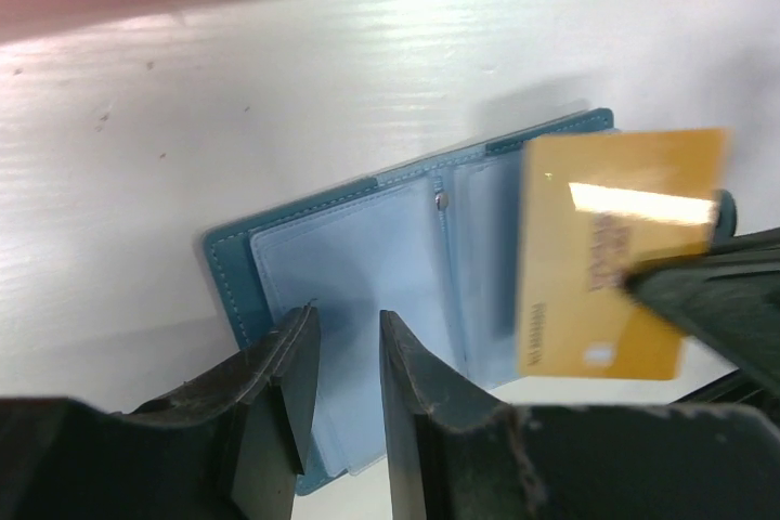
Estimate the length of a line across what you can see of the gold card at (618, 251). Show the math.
Real size ~ 5.2 cm
Endpoints: (520, 249), (690, 254)
Size in pixels = sqrt((690 - 520)**2 + (254 - 249)**2) = 170 px
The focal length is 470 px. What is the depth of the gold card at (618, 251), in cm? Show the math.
Depth = focal length * real size / size in pixels = 470 * 5.2 / 170 = 14.4 cm
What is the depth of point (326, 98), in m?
0.138
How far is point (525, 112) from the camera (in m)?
0.172
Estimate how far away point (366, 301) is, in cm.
16.2
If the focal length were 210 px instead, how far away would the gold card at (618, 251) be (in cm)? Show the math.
Depth = focal length * real size / size in pixels = 210 * 5.2 / 170 = 6.4 cm
